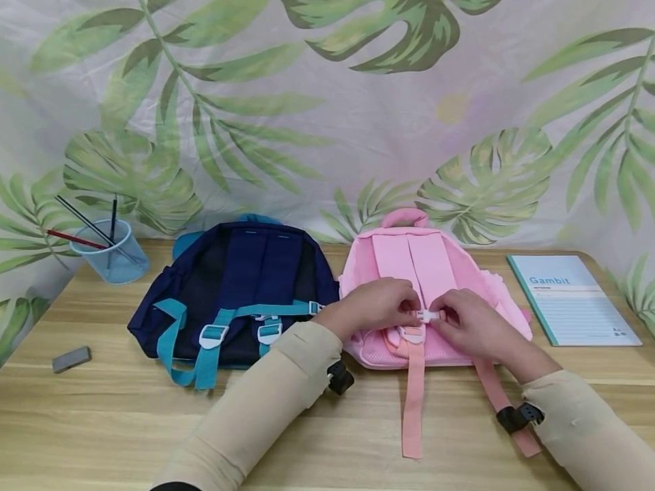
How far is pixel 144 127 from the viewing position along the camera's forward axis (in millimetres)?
468

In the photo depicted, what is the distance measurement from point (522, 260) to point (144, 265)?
2.405 feet

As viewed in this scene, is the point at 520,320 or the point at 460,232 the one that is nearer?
the point at 520,320

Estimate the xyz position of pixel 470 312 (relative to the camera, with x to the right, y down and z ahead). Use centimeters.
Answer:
(19.3, 10.1, 43.8)

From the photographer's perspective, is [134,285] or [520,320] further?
[134,285]

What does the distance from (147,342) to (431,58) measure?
0.580 m

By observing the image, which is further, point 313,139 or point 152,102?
point 313,139

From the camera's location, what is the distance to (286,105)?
49.5 cm

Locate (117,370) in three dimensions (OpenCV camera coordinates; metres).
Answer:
(-0.308, 0.204, 0.499)

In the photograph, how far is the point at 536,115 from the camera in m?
0.495

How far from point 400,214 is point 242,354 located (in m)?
0.404

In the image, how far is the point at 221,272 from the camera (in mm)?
579

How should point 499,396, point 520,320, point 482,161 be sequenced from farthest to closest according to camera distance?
point 482,161 → point 520,320 → point 499,396

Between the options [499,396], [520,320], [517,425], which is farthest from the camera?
[520,320]

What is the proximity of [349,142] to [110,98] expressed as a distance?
0.332 metres

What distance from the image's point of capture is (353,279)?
555 mm

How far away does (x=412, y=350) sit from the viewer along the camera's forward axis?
0.457 meters

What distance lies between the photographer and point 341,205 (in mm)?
657

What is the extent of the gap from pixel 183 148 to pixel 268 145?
130 mm

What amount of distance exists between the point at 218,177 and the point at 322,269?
0.252m

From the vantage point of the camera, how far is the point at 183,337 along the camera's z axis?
0.486 metres

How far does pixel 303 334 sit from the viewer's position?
388 millimetres

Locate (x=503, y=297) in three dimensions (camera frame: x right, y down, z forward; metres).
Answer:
(0.291, 0.095, 0.535)
